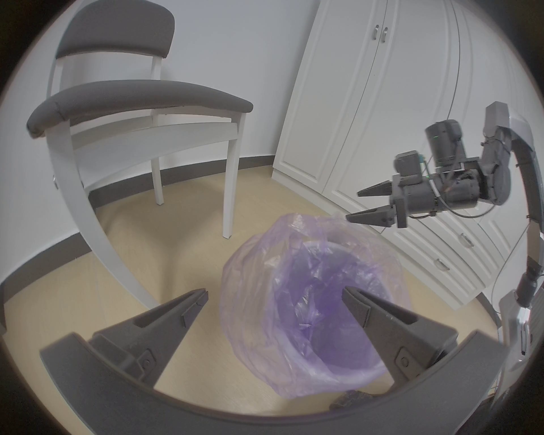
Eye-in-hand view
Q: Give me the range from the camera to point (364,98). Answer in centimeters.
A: approximately 49.5 cm
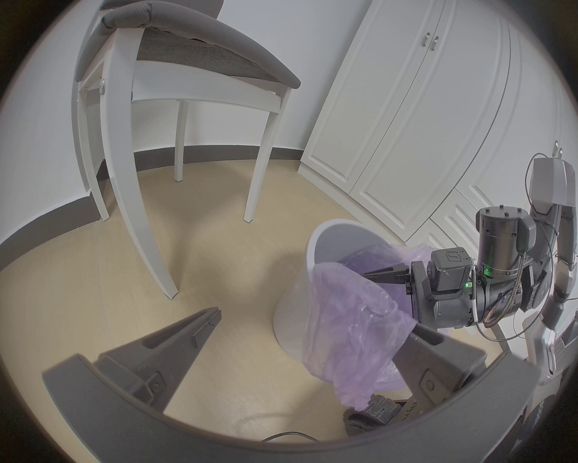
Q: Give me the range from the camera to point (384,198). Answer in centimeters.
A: approximately 71.0 cm
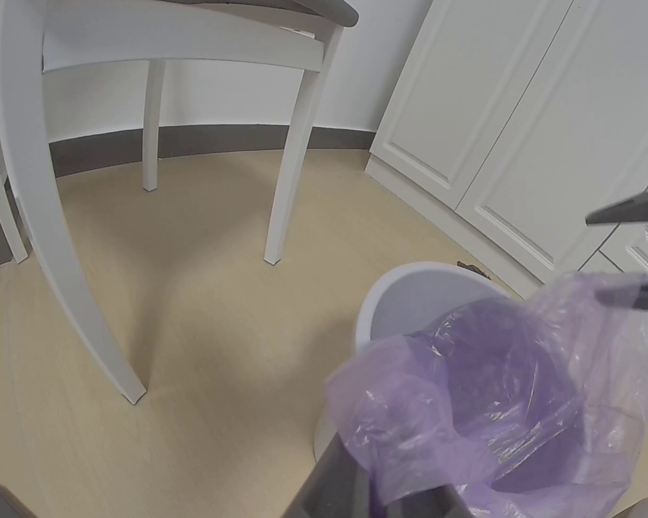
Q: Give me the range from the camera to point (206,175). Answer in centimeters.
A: approximately 73.4 cm
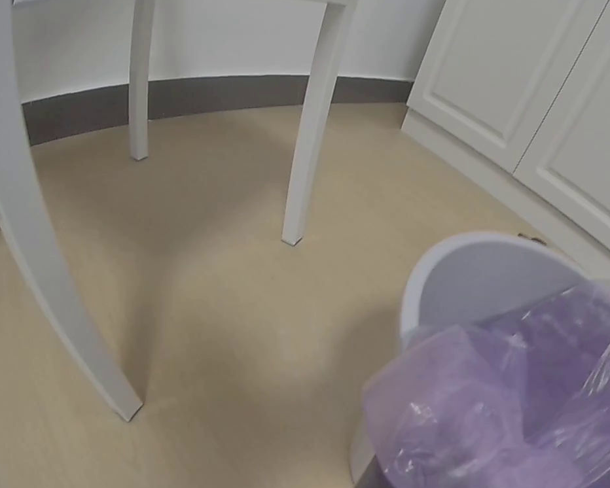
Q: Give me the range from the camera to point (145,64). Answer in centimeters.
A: approximately 55.5 cm
